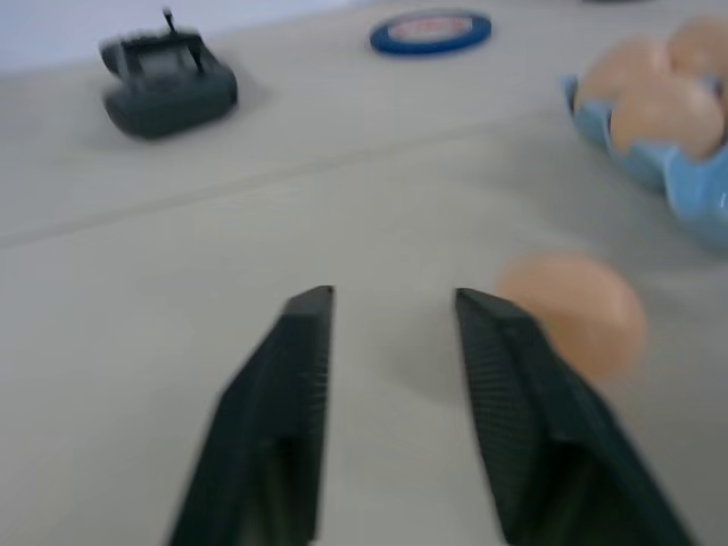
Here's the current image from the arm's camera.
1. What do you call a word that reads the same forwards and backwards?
It's called a palindrome, like "level".
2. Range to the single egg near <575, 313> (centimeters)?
about 13.7 centimetres
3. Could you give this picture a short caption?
Open gripper near an egg
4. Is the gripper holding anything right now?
No, its jaws are empty
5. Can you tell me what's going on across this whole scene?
Two dark gripper fingers reach over a pale surface, with a brownish egg resting near the right one. More eggs sit in a light blue holder at the upper right. Toward the back are a dark grey object and a round blue-rimmed item, both blurry.
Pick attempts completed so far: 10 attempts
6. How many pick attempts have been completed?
10 attempts
